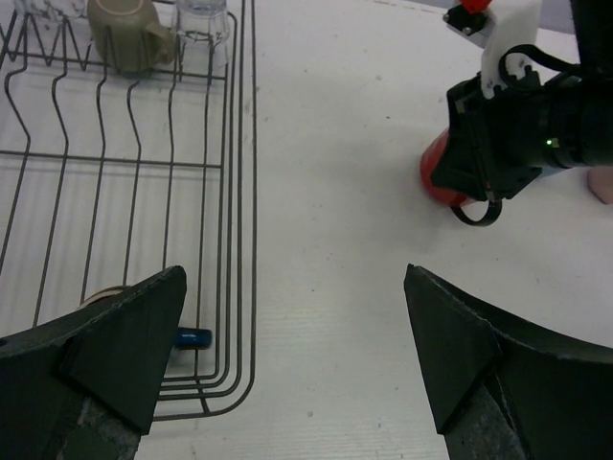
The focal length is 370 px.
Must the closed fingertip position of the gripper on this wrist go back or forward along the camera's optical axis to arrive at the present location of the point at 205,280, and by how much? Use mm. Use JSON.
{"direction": "forward", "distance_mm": 194}

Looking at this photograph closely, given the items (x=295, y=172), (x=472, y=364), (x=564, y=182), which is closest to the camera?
(x=472, y=364)

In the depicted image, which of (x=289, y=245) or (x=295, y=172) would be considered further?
(x=295, y=172)

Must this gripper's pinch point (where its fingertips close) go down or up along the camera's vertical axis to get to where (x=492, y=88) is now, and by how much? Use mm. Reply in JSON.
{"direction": "up", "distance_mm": 131}

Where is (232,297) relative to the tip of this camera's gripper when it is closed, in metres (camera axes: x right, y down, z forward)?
(-0.065, 0.035, 0.194)

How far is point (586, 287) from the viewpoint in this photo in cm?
44.4

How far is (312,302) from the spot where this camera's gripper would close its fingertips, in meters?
0.215

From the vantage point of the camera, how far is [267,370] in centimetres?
32.8

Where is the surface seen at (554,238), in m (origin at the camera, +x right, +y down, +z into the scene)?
(0.300, 0.006, 0.459)

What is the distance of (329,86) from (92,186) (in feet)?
0.940

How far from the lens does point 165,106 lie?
0.394 meters

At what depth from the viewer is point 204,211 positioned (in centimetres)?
36.5

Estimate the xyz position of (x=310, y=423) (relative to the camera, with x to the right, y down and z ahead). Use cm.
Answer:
(-0.2, 16.4, 32.1)

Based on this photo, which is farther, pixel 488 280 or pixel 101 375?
pixel 488 280

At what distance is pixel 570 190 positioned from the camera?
0.495 m

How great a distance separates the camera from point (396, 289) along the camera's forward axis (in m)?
0.384

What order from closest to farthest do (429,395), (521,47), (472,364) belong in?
(472,364), (429,395), (521,47)

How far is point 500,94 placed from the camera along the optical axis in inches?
10.78

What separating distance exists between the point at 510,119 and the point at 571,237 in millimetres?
279

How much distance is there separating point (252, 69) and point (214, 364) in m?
0.329

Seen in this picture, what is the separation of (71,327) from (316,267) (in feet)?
0.955

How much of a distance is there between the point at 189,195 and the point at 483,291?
1.072 ft

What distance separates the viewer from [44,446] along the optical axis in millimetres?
73

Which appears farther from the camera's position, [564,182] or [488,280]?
[564,182]

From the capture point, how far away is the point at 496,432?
0.080 meters

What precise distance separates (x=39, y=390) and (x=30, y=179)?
344mm

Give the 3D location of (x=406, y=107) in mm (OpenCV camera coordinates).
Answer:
(120, -160, 476)
